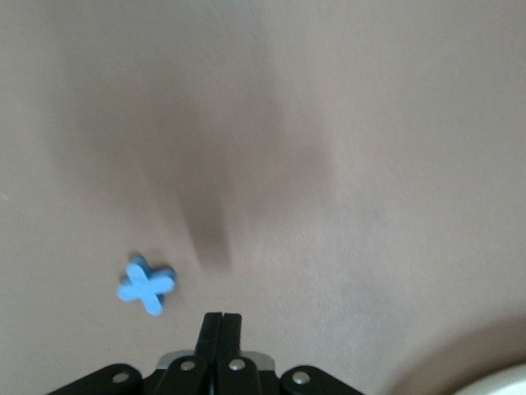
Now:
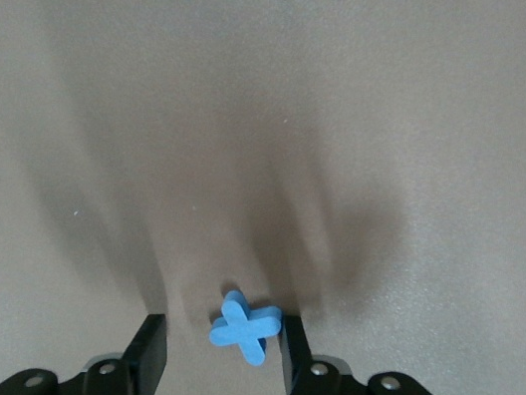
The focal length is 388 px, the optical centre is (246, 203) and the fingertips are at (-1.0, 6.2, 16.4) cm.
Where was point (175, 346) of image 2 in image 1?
[90, 301]
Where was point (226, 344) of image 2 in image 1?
[131, 299]
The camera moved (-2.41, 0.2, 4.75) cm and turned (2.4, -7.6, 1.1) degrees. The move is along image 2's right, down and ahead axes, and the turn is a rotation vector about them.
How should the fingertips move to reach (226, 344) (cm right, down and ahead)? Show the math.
Same point in image 1: (131, 299)
Lens distortion: small
Without the rotation = (131, 299) rotated by (-2.4, 7.6, -1.1) degrees = (186, 315)
Shift in x = 186 − 226 = -40 px
Pixels from centre = 186 − 246 = -60 px
Depth = (focal length × move right − pixels from centre × move ahead) / shift = (388 × (-2.41) − (-60) × 4.75) / (-40) = (-935.08 − (-285)) / (-40) = -650.08 / (-40) = 16.3 cm
Right of the camera = (x − centre x) × depth / focal length = (226 − 246) × 16.3 / 388 = -0.8 cm
Down from the camera = (y − centre y) × depth / focal length = (344 − 203) × 16.3 / 388 = 5.9 cm
From the fingertips = (right, down, depth) − fingertips = (-0.8, 5.9, 16.3) − (-1.0, 6.2, 16.4) = (0.2, -0.3, -0.1) cm
Is that point where the fingertips would close? yes
